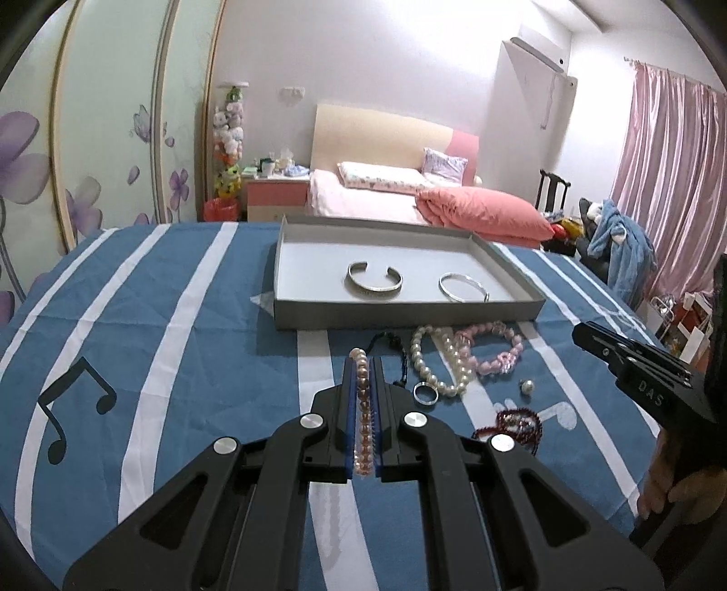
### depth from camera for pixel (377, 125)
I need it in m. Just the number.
1.965

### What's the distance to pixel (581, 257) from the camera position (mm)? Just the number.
1702

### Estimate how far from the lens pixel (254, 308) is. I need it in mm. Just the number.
269

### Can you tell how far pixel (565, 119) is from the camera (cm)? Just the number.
209.5

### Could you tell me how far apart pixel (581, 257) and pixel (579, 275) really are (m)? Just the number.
1.704

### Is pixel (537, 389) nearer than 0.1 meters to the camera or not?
No

